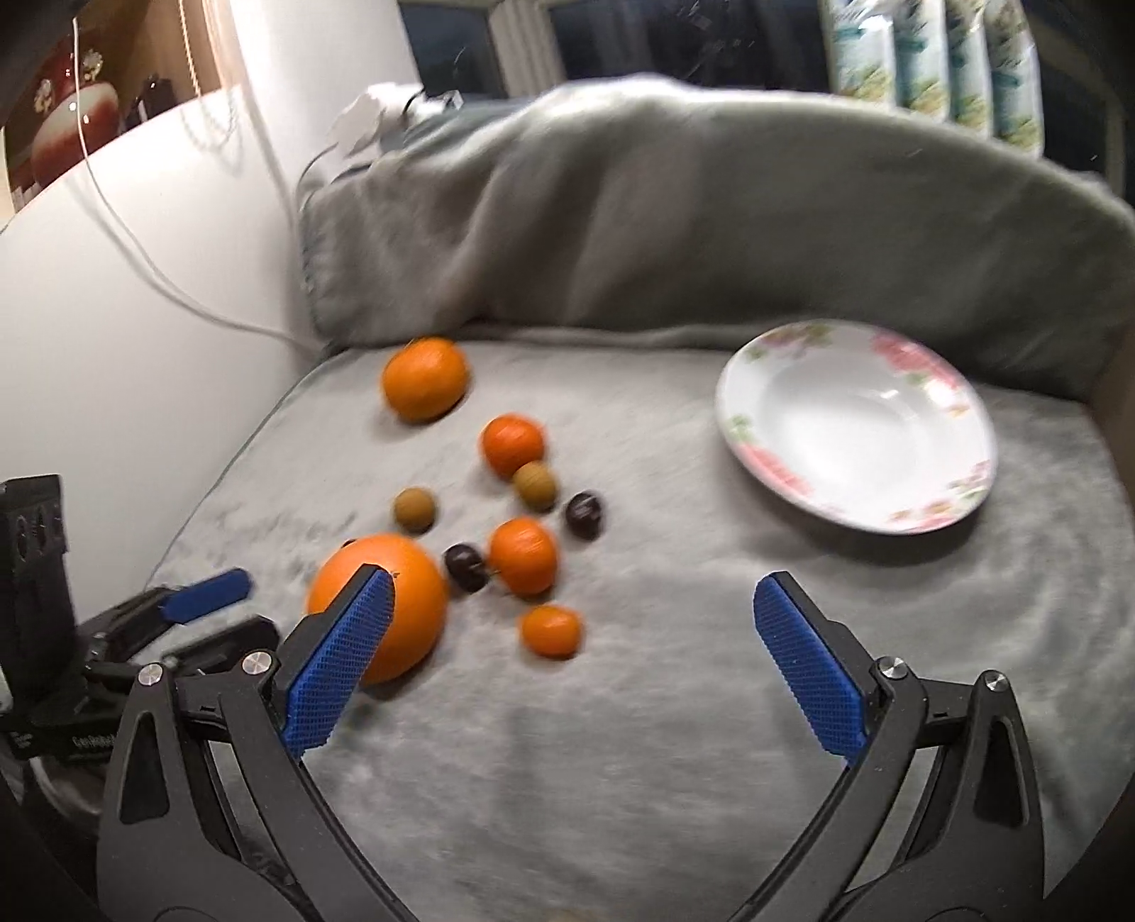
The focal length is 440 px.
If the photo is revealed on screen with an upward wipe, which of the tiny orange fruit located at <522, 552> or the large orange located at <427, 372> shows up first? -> the tiny orange fruit
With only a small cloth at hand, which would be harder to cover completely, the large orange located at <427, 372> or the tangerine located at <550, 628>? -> the large orange
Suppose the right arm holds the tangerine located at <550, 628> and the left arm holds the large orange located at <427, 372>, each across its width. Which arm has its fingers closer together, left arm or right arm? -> right arm
